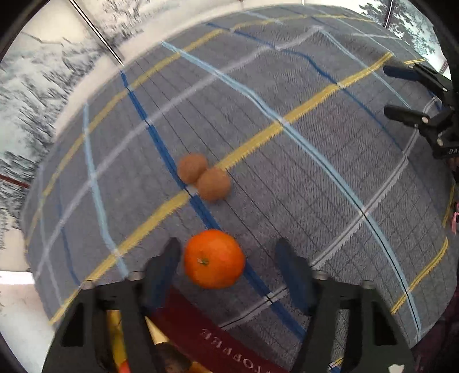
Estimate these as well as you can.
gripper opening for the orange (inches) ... 1.6
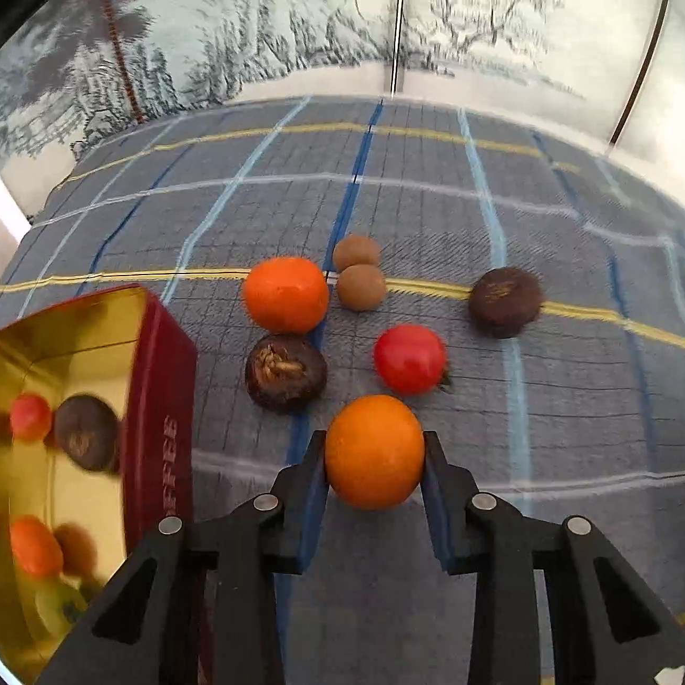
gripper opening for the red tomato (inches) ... 1.3
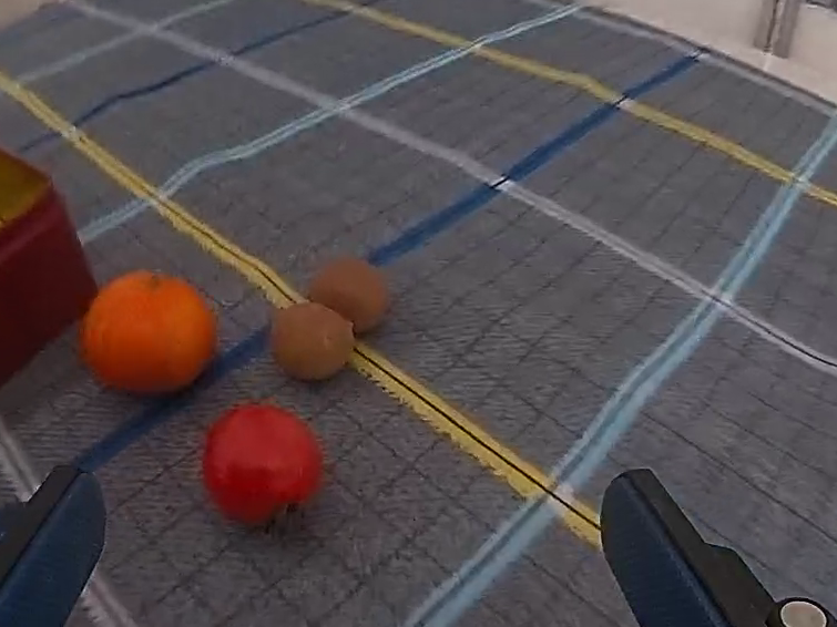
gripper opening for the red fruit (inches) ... 1.2
